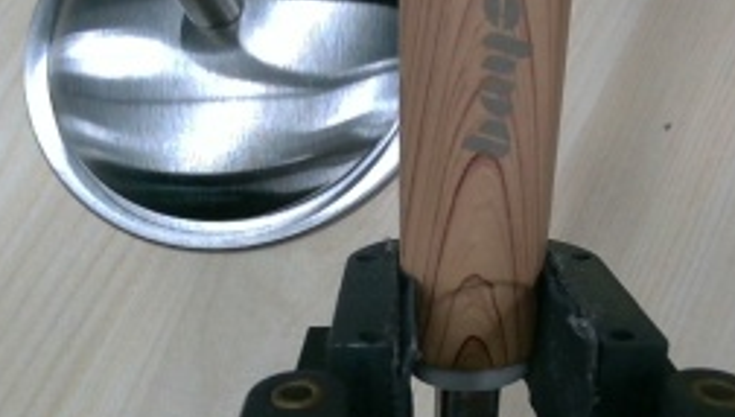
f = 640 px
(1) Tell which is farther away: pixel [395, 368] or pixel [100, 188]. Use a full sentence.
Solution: Of pixel [395, 368] and pixel [100, 188], the camera is farther from pixel [100, 188].
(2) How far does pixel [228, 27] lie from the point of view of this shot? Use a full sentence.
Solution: In camera coordinates, pixel [228, 27] has a depth of 22 cm.
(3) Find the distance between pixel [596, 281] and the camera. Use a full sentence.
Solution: Pixel [596, 281] sits 8 cm from the camera.
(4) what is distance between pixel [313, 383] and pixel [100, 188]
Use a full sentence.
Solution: The distance of pixel [313, 383] from pixel [100, 188] is about 16 cm.
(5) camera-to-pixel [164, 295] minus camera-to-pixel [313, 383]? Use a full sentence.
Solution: Pixel [164, 295] is farther from the camera than pixel [313, 383] by 13 cm.
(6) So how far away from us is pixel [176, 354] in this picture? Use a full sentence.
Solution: From the viewpoint of this photo, pixel [176, 354] is 20 cm away.
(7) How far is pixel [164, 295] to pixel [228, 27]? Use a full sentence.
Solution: The direct distance between pixel [164, 295] and pixel [228, 27] works out to 9 cm.
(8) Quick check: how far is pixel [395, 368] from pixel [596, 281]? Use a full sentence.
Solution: The distance of pixel [395, 368] from pixel [596, 281] is about 3 cm.
